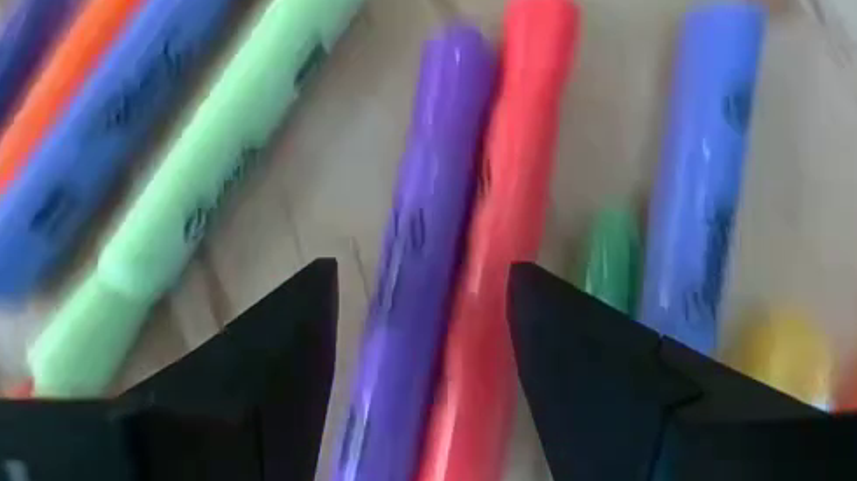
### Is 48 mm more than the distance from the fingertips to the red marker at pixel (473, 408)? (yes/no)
yes

